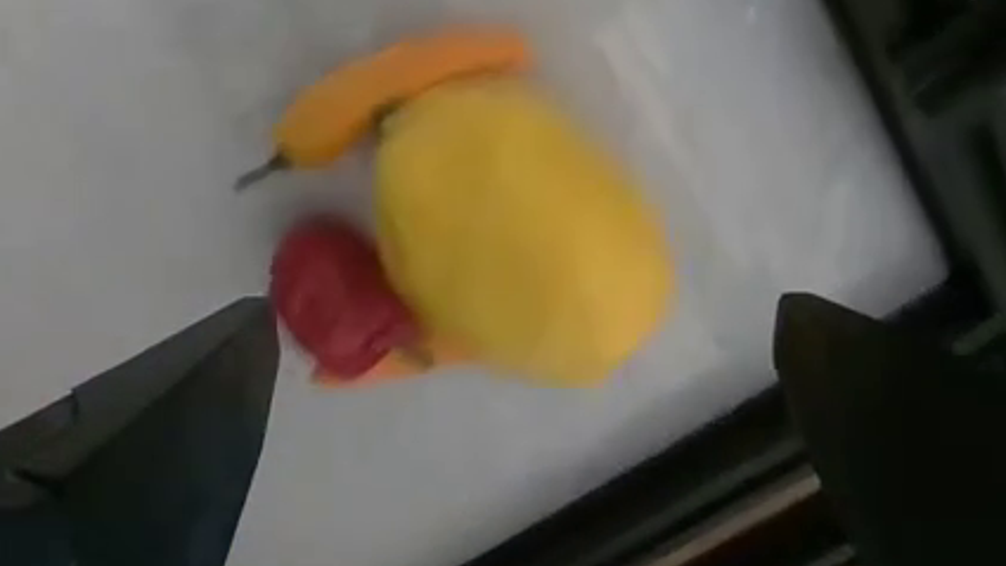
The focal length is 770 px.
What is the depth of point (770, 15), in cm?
16.9
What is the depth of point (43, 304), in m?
0.182
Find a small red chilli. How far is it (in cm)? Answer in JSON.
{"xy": [339, 297], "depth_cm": 17.2}
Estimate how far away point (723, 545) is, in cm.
23.5
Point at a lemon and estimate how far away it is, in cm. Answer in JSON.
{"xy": [517, 233], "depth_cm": 14.1}
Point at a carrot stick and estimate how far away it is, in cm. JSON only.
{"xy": [396, 81], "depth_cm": 15.5}
